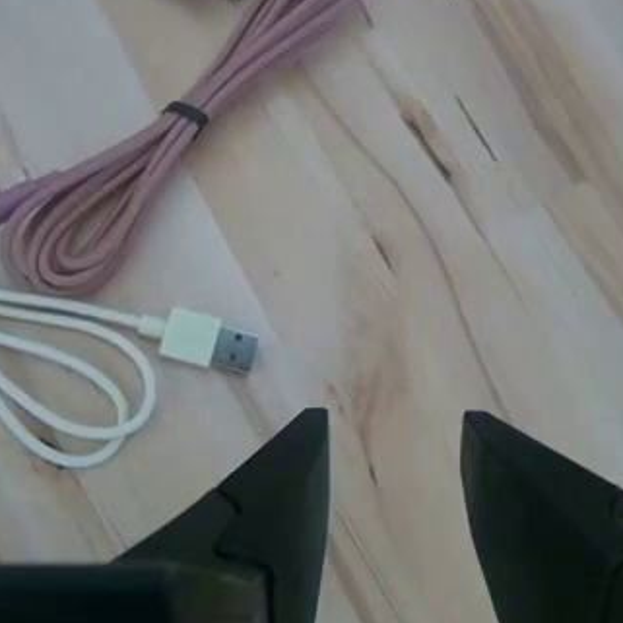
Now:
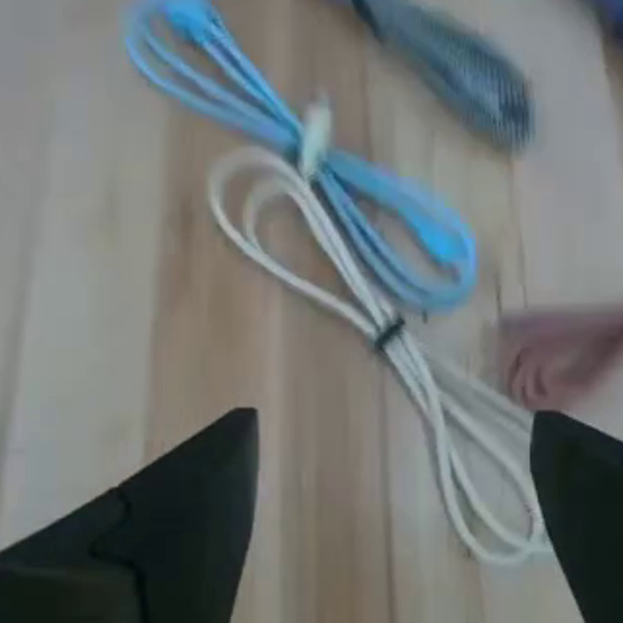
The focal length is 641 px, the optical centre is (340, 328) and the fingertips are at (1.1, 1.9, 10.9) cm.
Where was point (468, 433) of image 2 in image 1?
[6, 345]
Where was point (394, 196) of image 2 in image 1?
out of view
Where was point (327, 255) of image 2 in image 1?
out of view
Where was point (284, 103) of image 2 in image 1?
out of view
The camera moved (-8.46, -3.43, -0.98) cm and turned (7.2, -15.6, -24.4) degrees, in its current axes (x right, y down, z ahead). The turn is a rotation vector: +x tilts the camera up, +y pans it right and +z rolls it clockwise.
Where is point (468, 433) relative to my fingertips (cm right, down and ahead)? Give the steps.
In image 1: (6, 345)
Lens distortion: small
Corrected for the turn = (6, 345) rotated by (-7.2, 15.6, 24.4) degrees = (205, 326)
Shift in x = 205 − 468 = -263 px
Pixels from centre = 205 − 340 = -135 px
Depth = (focal length × move right − pixels from centre × move ahead) / shift = (641 × (-8.46) − (-135) × (-0.98)) / (-263) = (-5422.86 − 132.3) / (-263) = -5555.16 / (-263) = 21.1 cm
Right of the camera = (x − centre x) × depth / focal length = (468 − 340) × 21.1 / 641 = 4.2 cm
Down from the camera = (y − centre y) × depth / focal length = (433 − 328) × 21.1 / 641 = 3.5 cm
Offset = (right, down, depth) − fingertips = (4.2, 3.5, 21.1) − (1.1, 1.9, 10.9) = (3.1, 1.6, 10.2) cm
Would the fingertips close on that exact spot? no
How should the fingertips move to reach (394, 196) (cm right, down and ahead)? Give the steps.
In image 1: out of view, so can't triangulate
Depth ≈ 22.9 cm
Right of the camera = (x − centre x) × depth / focal length = (394 − 340) × 22.9 / 641 = 1.9 cm
Down from the camera = (y − centre y) × depth / focal length = (196 − 328) × 22.9 / 641 = -4.7 cm
Offset = (right, down, depth) − fingertips = (1.9, -4.7, 22.9) − (1.1, 1.9, 10.9) = (0.8, -6.6, 12.0) cm
Would the fingertips close on that exact spot? no
